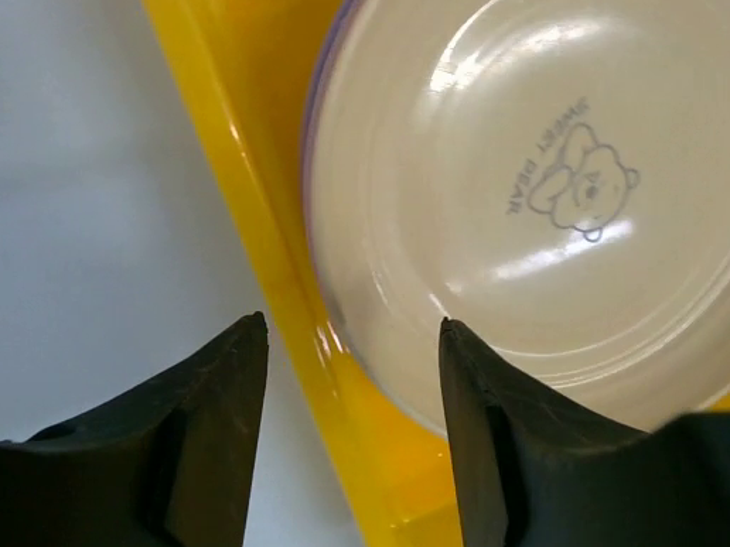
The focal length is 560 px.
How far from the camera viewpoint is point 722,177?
19.9 centimetres

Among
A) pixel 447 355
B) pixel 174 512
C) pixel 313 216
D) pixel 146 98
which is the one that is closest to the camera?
pixel 174 512

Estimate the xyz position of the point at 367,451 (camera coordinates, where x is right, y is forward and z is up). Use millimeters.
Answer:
(1, 270, -86)

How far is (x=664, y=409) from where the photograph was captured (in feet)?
0.687

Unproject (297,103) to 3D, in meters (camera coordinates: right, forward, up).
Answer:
(-0.026, 0.211, 0.065)

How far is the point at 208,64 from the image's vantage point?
0.148 meters

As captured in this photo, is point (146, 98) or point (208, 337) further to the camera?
point (208, 337)

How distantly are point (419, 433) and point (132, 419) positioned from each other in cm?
20.9

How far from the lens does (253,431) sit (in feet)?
0.423

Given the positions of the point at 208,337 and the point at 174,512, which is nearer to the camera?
the point at 174,512

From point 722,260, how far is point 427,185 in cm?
12.5

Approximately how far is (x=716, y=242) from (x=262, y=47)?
186 mm

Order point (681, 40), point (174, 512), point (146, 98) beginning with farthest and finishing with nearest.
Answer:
point (146, 98)
point (681, 40)
point (174, 512)

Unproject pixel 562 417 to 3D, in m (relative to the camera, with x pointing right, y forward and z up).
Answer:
(0.028, 0.079, -0.021)

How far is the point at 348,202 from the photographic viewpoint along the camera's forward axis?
6.39 inches

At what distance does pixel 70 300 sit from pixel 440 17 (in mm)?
175

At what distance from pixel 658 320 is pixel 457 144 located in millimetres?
109

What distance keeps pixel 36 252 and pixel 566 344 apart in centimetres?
20.4

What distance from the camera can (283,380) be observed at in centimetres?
25.1

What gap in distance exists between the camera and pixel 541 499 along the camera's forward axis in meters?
0.057

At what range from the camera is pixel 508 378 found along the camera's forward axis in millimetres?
98

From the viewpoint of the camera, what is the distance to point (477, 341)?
121mm

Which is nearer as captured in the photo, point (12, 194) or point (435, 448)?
point (12, 194)
